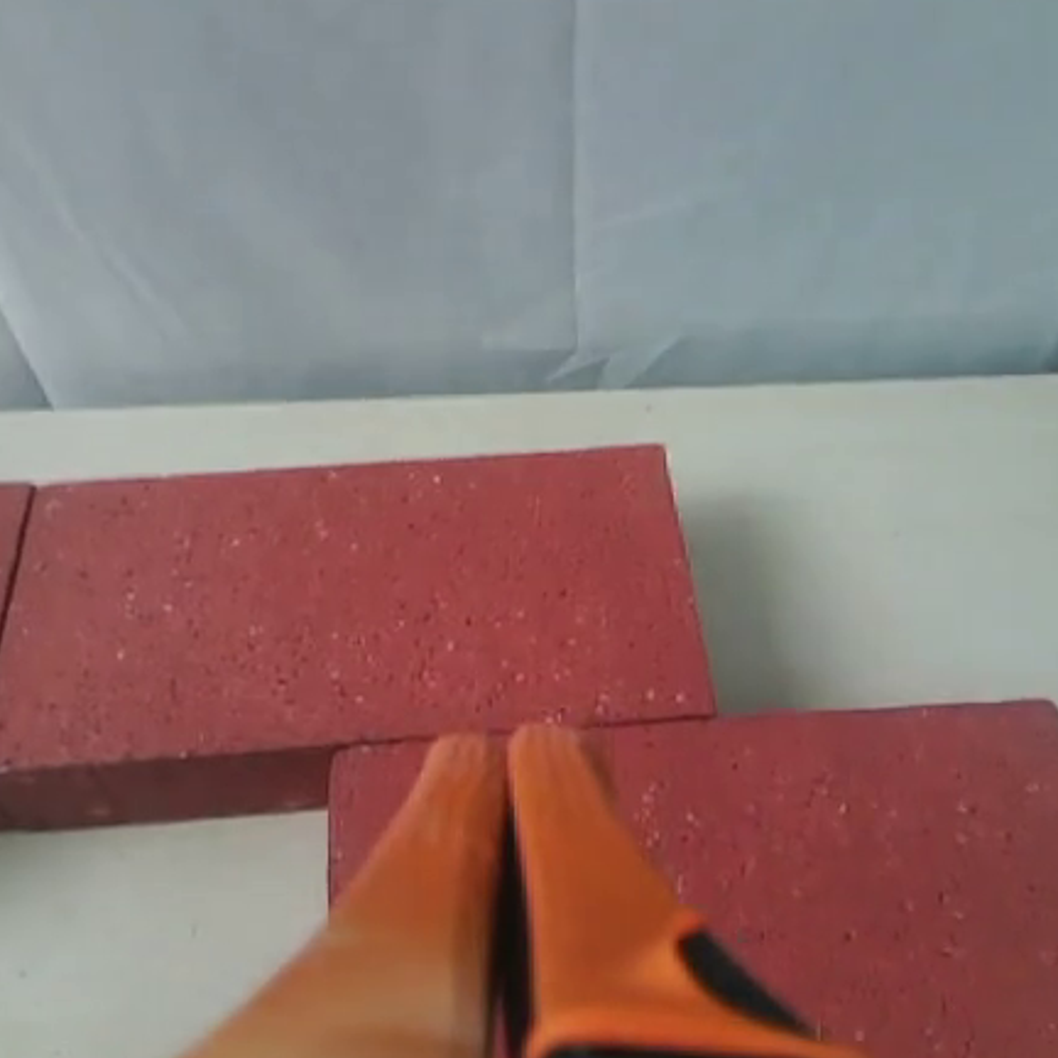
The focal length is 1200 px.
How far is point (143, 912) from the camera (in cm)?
40.0
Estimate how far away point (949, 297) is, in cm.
52.0
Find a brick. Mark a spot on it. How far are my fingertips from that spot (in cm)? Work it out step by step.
Where the fingertips would meet: at (512, 822), depth ≈ 12.0 cm
Brick: at (214, 630), depth ≈ 40.9 cm
Forward = object depth − fingertip depth = 40.9 − 12.0 = 28.9 cm
Right of the fingertips ≈ -10.2 cm
Down from the fingertips ≈ 1.2 cm
Straight-line distance = √(forward² + right² + down²) = √(28.9² + (-10.2)² + 1.2²) = 30.7 cm
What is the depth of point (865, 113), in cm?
44.7
